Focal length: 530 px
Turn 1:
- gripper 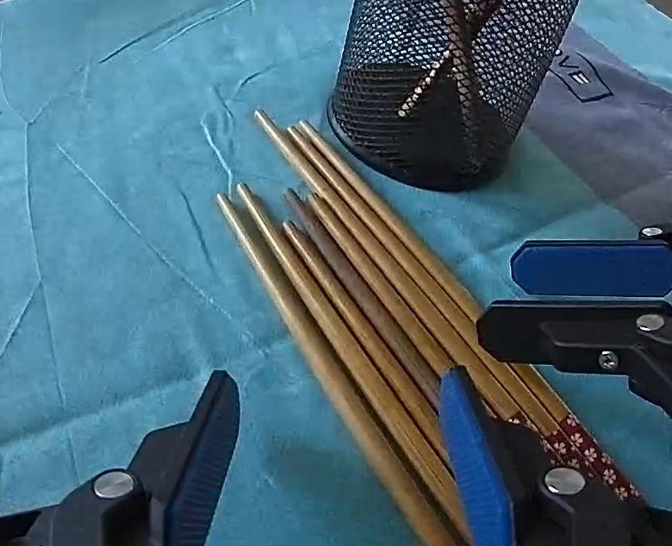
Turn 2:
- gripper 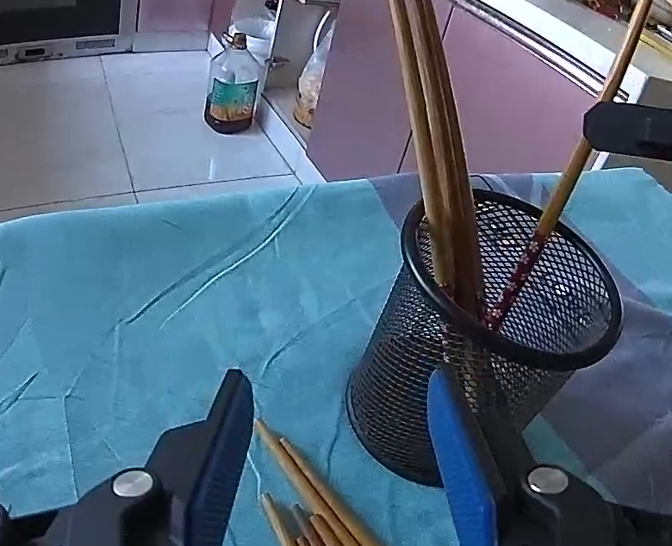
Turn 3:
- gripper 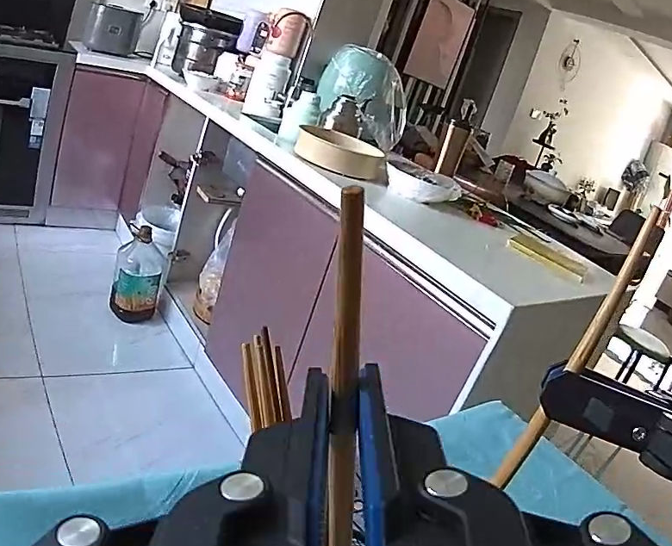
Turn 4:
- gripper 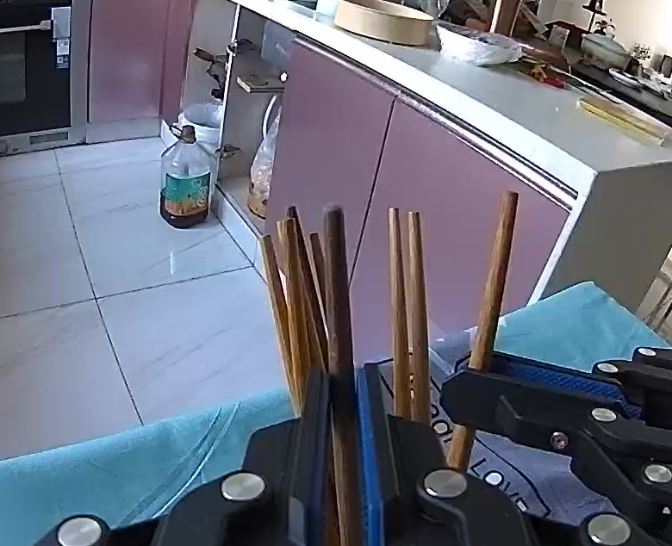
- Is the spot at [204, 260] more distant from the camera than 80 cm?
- Yes.
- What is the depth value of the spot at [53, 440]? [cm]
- Estimated at 105.2 cm.
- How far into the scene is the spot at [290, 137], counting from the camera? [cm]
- 134.1 cm from the camera.
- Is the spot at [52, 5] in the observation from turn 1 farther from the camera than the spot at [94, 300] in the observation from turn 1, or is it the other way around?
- The more distant is the spot at [52, 5] in the observation from turn 1.
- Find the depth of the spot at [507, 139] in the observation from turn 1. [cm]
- It's about 20.0 cm away.
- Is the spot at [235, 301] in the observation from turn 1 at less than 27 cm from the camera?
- Yes.
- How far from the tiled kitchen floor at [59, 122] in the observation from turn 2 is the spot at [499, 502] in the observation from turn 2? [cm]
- Around 194.0 cm, point to point.
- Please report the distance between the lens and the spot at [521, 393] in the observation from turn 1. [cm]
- The depth is 15.2 cm.
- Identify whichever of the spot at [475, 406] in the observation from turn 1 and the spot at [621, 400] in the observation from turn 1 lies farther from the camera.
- The spot at [621, 400] in the observation from turn 1 is the farther one.
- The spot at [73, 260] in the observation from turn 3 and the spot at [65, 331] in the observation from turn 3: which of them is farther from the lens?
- the spot at [73, 260] in the observation from turn 3
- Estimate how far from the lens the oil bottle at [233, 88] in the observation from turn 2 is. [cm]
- The depth is 168.4 cm.
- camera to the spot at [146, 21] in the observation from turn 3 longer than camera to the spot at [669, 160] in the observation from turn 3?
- No.
